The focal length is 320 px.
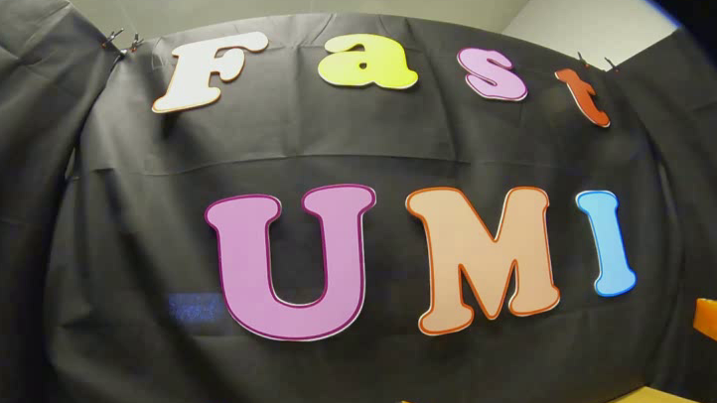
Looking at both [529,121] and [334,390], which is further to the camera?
[529,121]

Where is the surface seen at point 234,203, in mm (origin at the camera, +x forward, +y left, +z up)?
(579, 235, 1)

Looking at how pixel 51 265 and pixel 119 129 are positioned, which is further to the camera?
pixel 119 129

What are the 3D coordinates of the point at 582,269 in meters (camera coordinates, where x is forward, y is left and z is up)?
(0.572, -0.509, -0.132)

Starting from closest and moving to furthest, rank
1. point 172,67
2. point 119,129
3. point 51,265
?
point 51,265
point 119,129
point 172,67

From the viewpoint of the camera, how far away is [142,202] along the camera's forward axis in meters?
0.551

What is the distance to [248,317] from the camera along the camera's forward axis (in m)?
0.514

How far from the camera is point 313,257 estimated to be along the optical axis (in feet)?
1.819

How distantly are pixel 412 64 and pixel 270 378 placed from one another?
0.896 metres

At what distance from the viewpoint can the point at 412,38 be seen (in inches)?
32.05

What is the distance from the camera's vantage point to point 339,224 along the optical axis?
1.807ft

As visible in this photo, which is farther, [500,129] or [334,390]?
[500,129]

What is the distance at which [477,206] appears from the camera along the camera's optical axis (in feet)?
2.045

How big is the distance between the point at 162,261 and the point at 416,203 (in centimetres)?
51.0

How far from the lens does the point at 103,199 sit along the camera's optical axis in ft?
1.711

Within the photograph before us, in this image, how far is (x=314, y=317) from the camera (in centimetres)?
51.7

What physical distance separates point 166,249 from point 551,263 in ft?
2.613

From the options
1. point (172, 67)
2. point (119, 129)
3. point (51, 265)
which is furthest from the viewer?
point (172, 67)

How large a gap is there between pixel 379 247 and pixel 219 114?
481 mm

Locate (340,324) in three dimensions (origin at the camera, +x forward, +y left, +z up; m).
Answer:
(0.514, 0.028, -0.241)

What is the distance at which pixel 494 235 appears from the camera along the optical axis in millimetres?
598

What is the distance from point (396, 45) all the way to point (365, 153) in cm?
43.1

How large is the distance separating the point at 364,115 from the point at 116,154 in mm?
565
